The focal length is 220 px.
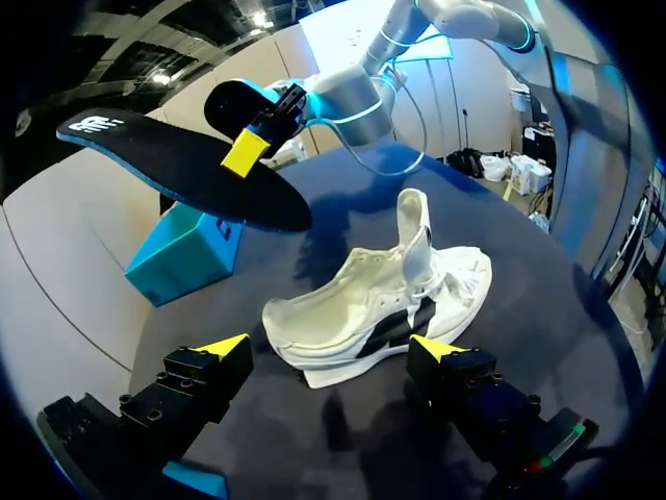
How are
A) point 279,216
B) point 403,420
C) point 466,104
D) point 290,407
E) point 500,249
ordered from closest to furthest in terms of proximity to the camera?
point 279,216 < point 403,420 < point 290,407 < point 500,249 < point 466,104

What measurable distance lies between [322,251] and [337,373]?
249mm

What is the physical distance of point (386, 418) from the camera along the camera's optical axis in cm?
18.8

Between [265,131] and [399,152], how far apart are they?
665 millimetres

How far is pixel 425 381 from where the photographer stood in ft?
0.273

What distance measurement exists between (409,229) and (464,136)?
2534mm

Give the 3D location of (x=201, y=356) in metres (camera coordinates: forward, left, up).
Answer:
(0.070, 0.052, -0.040)

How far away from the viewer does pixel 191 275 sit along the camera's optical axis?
1.436ft

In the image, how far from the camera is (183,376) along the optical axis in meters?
0.059

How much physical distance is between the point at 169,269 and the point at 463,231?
2.054ft

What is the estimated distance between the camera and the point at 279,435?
0.197 m

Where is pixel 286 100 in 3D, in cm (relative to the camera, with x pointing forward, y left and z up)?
(17.7, 4.4, 15.4)

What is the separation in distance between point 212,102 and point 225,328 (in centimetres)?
35.8

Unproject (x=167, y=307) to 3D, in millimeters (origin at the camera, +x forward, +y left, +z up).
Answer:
(454, 435, -139)

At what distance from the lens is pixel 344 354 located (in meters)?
0.202

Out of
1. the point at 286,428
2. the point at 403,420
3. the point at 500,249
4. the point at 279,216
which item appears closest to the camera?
the point at 279,216

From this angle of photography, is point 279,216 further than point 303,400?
No

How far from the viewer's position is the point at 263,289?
401 millimetres

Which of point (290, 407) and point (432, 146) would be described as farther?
point (432, 146)

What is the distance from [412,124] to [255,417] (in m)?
2.397

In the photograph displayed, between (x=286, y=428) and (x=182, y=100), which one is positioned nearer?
(x=286, y=428)

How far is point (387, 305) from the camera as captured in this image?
0.183 m

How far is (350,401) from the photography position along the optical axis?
215 mm
